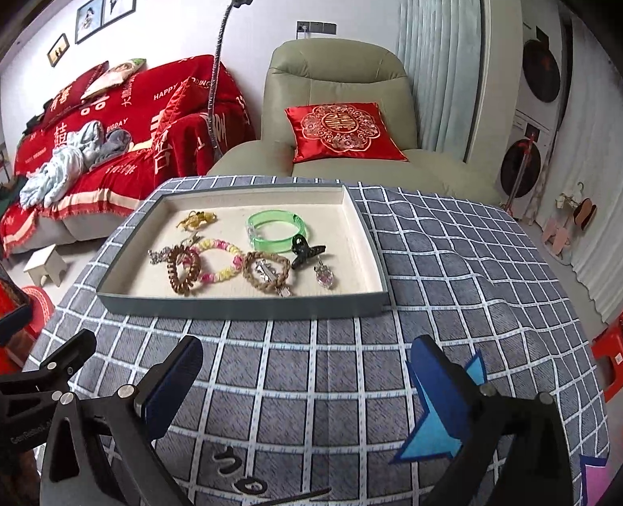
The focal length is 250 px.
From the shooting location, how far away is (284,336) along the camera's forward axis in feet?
0.659

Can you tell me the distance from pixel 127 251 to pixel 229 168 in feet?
1.585

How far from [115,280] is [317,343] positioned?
233mm

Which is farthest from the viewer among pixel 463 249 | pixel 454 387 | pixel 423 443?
pixel 463 249

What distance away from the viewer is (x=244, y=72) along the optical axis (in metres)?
1.237

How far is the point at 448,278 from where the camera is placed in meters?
0.261

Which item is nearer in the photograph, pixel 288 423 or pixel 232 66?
pixel 288 423

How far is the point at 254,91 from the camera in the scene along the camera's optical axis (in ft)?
4.312

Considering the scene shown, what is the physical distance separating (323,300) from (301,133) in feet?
2.764

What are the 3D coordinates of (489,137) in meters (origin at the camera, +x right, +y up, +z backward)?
(0.882, 0.585, -0.889)

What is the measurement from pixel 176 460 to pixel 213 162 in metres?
0.869

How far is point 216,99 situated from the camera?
3.622 ft

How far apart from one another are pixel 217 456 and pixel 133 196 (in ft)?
3.414

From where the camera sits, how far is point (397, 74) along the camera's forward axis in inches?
39.28

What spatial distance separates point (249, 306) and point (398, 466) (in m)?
0.173

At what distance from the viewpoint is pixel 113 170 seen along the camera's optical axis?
0.817m

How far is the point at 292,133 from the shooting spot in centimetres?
101.5

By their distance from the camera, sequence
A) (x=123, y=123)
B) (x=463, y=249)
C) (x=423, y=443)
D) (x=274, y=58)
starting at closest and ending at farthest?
(x=423, y=443), (x=463, y=249), (x=274, y=58), (x=123, y=123)

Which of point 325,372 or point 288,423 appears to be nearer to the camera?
point 288,423

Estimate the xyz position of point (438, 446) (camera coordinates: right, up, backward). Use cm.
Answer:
(9.7, -14.3, -12.4)

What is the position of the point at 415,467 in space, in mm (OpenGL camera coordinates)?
(76, -150, -114)

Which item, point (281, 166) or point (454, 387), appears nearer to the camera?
point (454, 387)

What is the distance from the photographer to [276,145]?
88.3 centimetres
